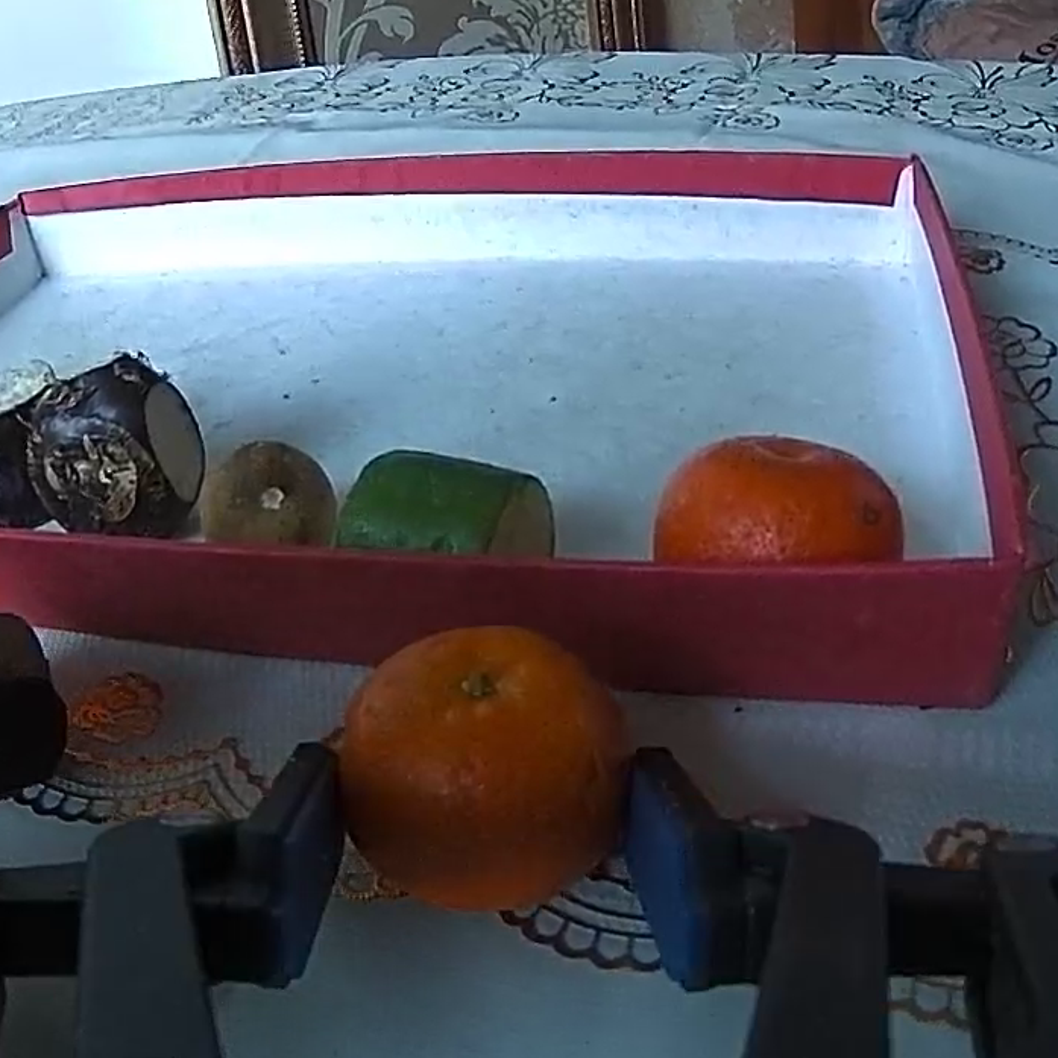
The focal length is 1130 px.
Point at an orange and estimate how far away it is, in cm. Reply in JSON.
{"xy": [484, 755], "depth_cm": 13.2}
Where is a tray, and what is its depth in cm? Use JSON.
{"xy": [569, 316], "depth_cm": 31.4}
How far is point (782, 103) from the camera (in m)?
0.484
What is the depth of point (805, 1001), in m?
0.066
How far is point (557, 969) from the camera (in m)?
0.153
